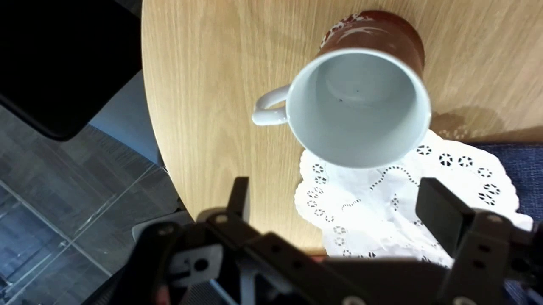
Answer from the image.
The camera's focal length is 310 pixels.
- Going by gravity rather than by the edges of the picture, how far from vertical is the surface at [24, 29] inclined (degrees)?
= 4
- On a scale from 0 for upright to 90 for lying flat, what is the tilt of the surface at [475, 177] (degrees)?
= 67
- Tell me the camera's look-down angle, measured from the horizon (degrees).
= 48
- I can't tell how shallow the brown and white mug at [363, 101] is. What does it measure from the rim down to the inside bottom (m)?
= 0.09
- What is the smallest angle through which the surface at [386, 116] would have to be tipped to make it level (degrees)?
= 88
